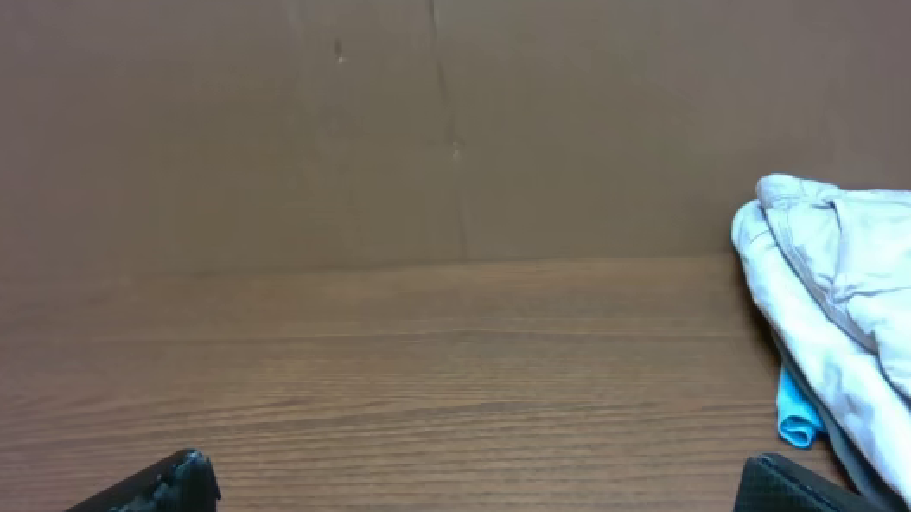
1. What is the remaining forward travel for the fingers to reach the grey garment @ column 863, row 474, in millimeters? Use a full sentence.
To be level with the grey garment @ column 863, row 474, the gripper must still advance 150 mm.
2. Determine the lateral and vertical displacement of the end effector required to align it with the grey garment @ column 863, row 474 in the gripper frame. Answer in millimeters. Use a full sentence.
Aligning the claw with the grey garment @ column 863, row 474 in the tool frame takes 202 mm right and 143 mm down.
